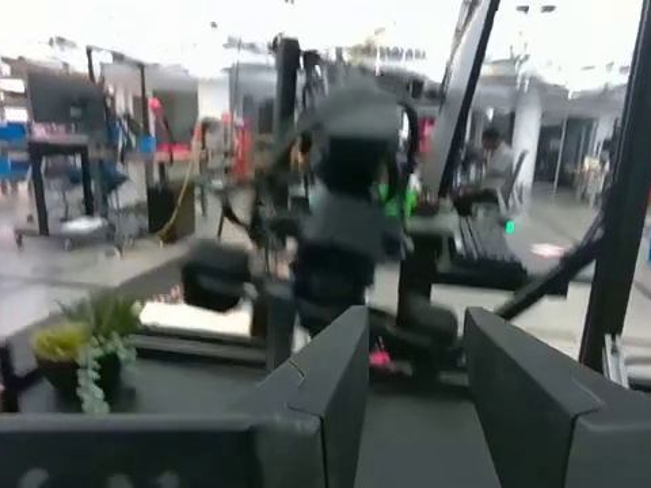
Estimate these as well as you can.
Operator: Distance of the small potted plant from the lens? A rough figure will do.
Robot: 20 in
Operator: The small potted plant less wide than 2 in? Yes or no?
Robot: No
